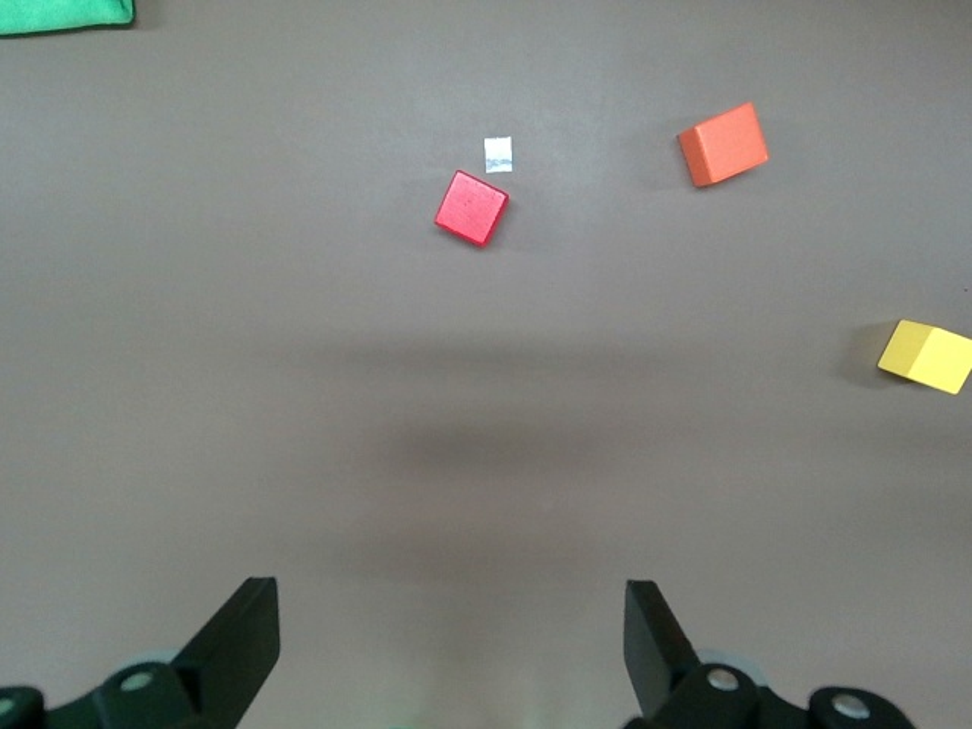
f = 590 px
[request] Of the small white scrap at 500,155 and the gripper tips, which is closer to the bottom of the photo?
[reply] the gripper tips
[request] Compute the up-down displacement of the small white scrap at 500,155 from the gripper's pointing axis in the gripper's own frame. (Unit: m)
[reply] up 0.223 metres
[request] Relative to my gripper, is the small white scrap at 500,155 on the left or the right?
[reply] right
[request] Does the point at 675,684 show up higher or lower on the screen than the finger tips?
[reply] lower
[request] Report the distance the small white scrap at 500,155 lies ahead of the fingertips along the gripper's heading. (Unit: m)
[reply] 0.385 metres
